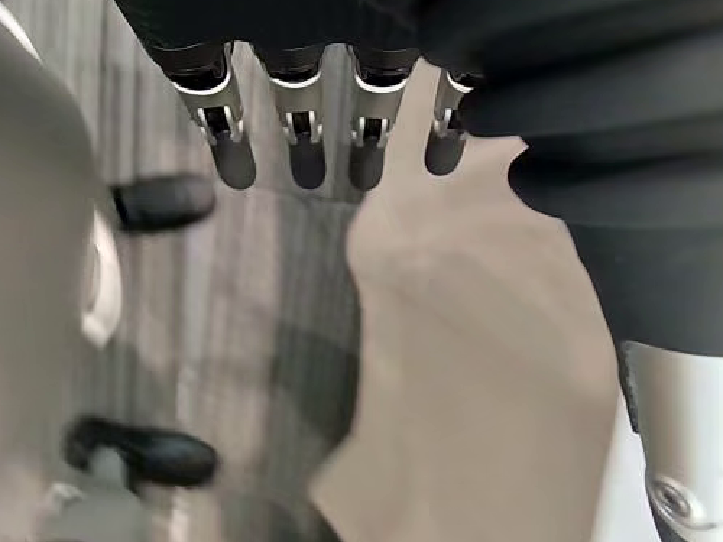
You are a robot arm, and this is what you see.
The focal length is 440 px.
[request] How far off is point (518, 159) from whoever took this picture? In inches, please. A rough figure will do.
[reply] 3 in
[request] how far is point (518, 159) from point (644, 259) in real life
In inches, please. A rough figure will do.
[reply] 1 in
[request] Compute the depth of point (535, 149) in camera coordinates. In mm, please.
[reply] 67 mm
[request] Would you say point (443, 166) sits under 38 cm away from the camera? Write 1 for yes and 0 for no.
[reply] 1
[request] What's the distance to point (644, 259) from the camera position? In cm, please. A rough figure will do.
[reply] 6 cm
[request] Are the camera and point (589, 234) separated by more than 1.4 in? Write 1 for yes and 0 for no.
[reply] 1
